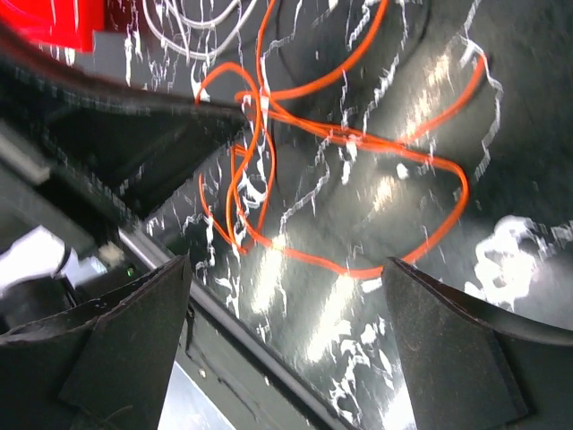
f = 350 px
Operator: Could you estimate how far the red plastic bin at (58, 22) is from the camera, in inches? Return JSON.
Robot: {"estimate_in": 10.6}
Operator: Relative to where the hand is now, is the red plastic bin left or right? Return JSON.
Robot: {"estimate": "left"}
